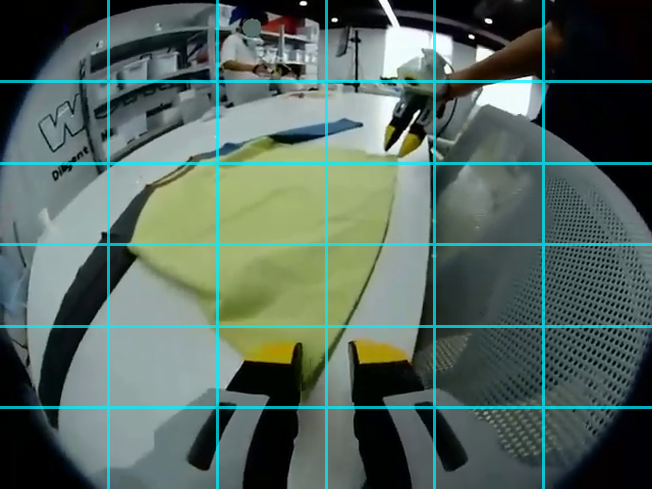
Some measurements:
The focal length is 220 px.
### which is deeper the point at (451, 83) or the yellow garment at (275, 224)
point at (451, 83)

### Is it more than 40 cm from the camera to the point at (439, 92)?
No.

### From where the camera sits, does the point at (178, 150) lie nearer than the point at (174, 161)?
No.

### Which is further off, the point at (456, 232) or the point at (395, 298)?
point at (456, 232)

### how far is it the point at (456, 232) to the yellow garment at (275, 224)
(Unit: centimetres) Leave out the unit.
19.0

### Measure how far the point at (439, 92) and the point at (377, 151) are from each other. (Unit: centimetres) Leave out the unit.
17.3

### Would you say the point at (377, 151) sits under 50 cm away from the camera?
Yes.

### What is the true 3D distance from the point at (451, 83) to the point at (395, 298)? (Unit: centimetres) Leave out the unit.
37.6

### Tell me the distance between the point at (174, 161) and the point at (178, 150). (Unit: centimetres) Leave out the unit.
9.8

